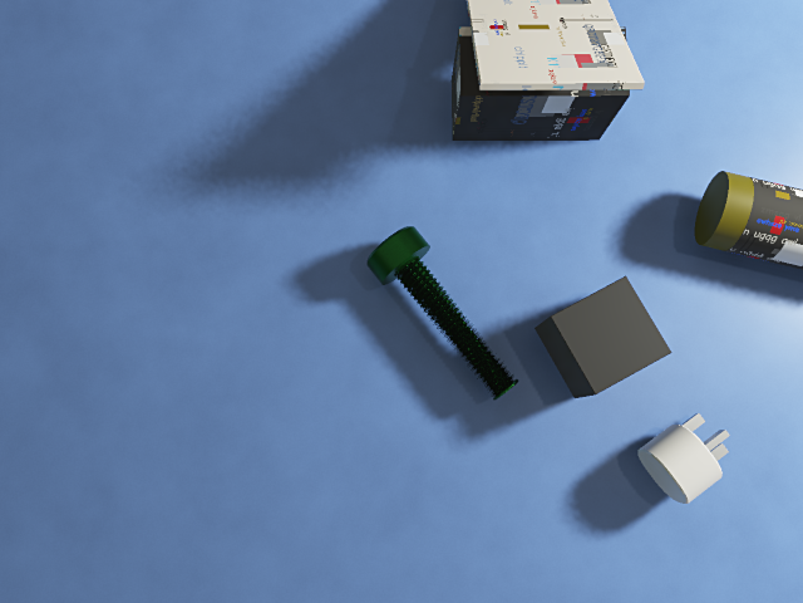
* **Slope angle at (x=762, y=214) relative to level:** 13 degrees
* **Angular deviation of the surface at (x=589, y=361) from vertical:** 90 degrees
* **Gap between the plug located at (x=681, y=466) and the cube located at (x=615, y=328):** 0.040 m
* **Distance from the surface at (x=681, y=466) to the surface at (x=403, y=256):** 0.197 m
